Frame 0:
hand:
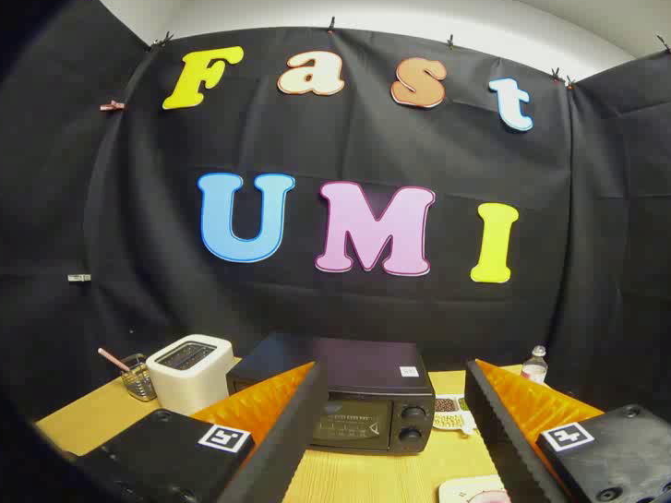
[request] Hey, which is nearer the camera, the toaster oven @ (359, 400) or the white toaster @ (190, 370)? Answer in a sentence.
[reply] Depth-wise, of the toaster oven @ (359, 400) and the white toaster @ (190, 370), the nearer is the toaster oven.
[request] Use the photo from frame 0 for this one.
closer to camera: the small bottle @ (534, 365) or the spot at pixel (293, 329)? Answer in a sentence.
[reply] Comparing the small bottle @ (534, 365) and the spot at pixel (293, 329), the smaller distance from the camera belongs to the small bottle @ (534, 365).
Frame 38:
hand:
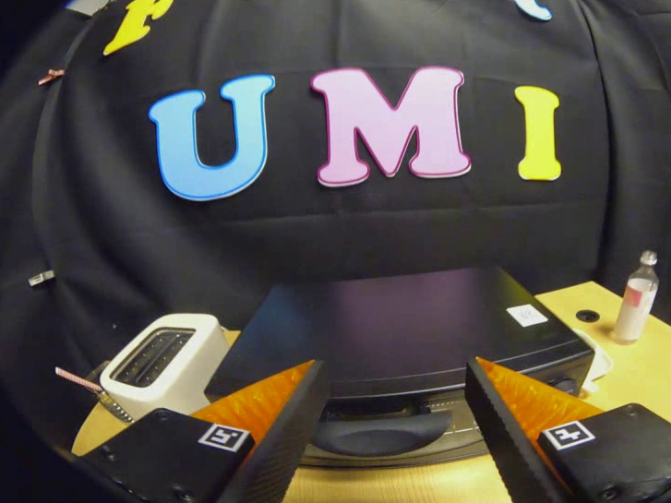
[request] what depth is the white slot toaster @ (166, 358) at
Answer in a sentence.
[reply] Measured from the camera, the white slot toaster @ (166, 358) is 11.2 inches away.
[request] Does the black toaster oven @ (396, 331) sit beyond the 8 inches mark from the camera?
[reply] Yep.
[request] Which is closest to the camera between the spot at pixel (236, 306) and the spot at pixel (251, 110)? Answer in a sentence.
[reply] Depth-wise, of the spot at pixel (236, 306) and the spot at pixel (251, 110), the nearer is the spot at pixel (251, 110).
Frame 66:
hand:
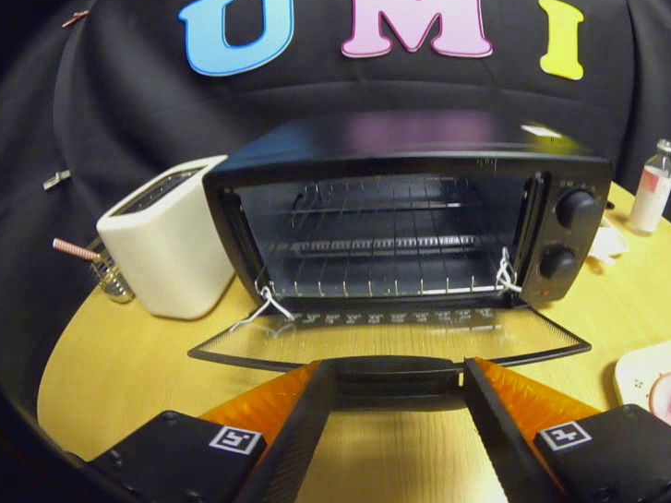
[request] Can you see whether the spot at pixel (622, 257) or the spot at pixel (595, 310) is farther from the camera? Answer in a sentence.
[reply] Ranking the spot at pixel (622, 257) and the spot at pixel (595, 310) by depth, the farther comes out as the spot at pixel (622, 257).
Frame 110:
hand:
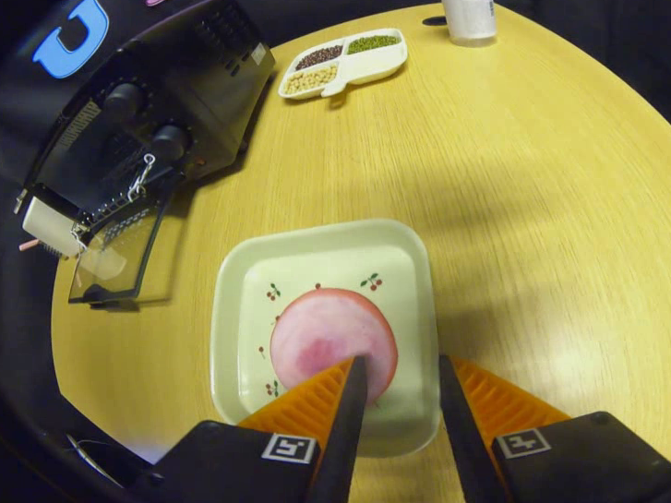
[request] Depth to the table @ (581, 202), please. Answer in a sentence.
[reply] Along the camera's viewing axis, the table @ (581, 202) is 5.5 inches out.
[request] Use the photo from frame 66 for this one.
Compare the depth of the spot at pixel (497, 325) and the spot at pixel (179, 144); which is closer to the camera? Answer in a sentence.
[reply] Comparing how far the spot at pixel (497, 325) and the spot at pixel (179, 144) are from the camera, the nearer is the spot at pixel (497, 325).
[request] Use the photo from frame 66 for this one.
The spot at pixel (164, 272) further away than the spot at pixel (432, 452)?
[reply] Yep.
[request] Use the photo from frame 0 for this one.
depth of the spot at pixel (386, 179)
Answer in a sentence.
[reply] The distance between the lens and the spot at pixel (386, 179) is 35.3 inches.
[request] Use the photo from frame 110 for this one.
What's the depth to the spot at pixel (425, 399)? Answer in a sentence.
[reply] From the lens, the spot at pixel (425, 399) is about 5.7 inches away.
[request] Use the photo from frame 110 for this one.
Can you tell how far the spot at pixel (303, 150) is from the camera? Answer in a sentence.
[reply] Measured from the camera, the spot at pixel (303, 150) is 10.4 inches away.
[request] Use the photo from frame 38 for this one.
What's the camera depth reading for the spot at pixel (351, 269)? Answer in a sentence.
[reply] The spot at pixel (351, 269) is at a depth of 26.6 inches.
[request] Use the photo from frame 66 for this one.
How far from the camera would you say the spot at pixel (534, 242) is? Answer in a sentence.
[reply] From the lens, the spot at pixel (534, 242) is about 8.3 inches away.
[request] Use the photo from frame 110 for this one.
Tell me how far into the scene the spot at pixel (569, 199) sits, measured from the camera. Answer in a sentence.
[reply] The distance between the lens and the spot at pixel (569, 199) is 5.7 inches.
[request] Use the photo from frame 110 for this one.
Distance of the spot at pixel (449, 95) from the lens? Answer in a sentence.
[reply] The distance from the camera to the spot at pixel (449, 95) is 8.5 inches.
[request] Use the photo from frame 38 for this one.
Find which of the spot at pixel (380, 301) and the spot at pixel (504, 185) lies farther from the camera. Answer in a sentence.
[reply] Of the pair the spot at pixel (380, 301) and the spot at pixel (504, 185), the one farther out is the spot at pixel (504, 185).
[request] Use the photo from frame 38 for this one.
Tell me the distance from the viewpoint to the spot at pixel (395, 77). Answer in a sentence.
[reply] Measured from the camera, the spot at pixel (395, 77) is 22.3 inches away.
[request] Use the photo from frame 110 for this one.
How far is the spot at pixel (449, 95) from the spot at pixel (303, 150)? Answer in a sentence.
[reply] The vector from the spot at pixel (449, 95) to the spot at pixel (303, 150) has a length of 5.6 inches.
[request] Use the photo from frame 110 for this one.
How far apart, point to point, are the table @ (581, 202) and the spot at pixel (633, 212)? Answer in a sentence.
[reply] The table @ (581, 202) and the spot at pixel (633, 212) are 1.6 inches apart.
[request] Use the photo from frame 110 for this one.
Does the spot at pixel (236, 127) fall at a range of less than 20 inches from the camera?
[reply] Yep.
